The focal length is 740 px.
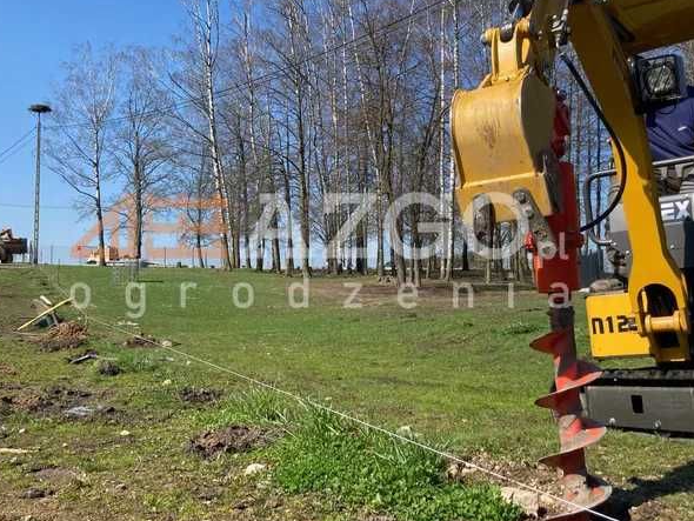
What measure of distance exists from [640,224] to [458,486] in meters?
2.46

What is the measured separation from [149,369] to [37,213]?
31.2 meters

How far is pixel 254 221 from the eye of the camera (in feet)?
150

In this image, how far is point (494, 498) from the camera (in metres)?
4.16

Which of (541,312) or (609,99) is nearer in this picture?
(609,99)

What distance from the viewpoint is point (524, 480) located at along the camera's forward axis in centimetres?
465

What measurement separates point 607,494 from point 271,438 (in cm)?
284

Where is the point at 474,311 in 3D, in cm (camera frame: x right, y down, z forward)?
(330, 130, 1914)

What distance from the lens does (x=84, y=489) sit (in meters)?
4.92

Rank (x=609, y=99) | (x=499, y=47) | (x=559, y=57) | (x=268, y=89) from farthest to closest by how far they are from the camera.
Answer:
(x=268, y=89)
(x=609, y=99)
(x=559, y=57)
(x=499, y=47)

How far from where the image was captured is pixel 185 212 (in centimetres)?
4942

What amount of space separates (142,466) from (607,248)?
413 cm

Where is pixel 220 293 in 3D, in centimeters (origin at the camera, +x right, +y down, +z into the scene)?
(-489, 126, 2852)

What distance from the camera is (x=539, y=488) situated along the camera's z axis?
4.44 m

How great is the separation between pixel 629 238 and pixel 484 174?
2.75 meters

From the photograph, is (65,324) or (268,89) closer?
(65,324)

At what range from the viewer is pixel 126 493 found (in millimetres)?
4792

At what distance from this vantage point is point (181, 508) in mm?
4453

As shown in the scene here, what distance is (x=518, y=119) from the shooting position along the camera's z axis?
322 centimetres

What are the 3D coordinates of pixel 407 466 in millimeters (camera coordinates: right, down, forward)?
(383, 1298, 4724)

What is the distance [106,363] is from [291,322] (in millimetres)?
9054

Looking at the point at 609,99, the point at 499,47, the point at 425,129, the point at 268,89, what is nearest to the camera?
the point at 499,47
